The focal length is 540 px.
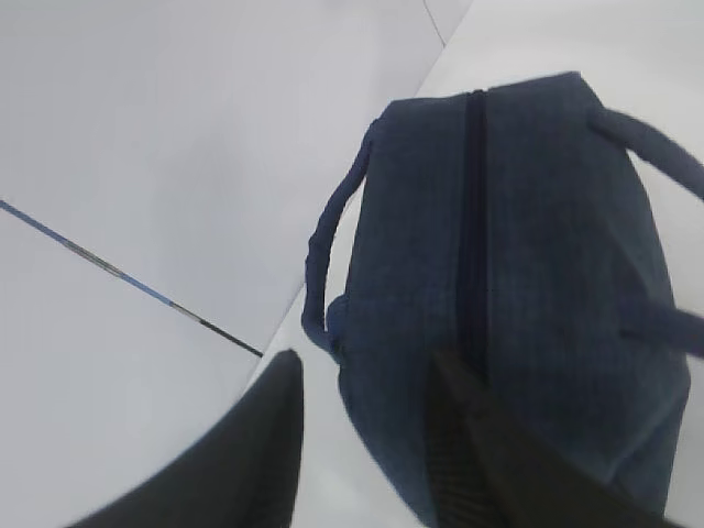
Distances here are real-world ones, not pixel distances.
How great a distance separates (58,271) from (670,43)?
463 mm

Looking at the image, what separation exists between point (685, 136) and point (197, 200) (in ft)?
1.12

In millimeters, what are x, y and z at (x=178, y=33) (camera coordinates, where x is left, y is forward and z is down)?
(119, 376, -147)

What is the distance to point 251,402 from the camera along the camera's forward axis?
0.09m

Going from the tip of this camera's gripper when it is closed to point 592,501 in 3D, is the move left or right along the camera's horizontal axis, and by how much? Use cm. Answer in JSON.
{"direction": "right", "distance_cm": 2.6}

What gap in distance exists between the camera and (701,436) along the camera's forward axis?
10.63 inches

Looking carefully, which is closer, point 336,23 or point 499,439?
point 499,439

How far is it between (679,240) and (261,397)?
0.32 m

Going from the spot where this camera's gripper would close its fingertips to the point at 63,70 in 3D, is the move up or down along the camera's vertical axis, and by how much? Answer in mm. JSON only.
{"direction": "up", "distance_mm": 142}

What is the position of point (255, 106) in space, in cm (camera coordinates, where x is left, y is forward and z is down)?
(7.7, 43.3, -11.2)

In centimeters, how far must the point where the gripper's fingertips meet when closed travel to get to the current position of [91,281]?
30.4

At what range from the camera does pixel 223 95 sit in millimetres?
410

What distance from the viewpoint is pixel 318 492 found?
0.37 meters

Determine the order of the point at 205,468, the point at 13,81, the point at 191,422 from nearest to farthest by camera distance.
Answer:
the point at 205,468
the point at 13,81
the point at 191,422

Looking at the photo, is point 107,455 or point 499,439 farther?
point 107,455

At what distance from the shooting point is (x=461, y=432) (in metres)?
0.08

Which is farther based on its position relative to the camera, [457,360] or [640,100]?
[640,100]

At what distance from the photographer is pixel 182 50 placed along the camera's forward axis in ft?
1.25

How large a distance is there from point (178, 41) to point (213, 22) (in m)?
0.03

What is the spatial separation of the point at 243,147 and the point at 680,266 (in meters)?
0.31

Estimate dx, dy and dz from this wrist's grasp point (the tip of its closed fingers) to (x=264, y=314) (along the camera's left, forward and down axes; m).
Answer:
(0.078, 0.348, 0.023)

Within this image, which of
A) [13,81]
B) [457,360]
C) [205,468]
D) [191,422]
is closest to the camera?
[205,468]

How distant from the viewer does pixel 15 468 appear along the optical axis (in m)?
0.35

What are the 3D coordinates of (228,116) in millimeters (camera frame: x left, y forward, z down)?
(95, 415, -100)

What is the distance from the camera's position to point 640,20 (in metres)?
0.44

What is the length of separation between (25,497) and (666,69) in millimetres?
533

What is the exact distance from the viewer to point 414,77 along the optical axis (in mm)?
559
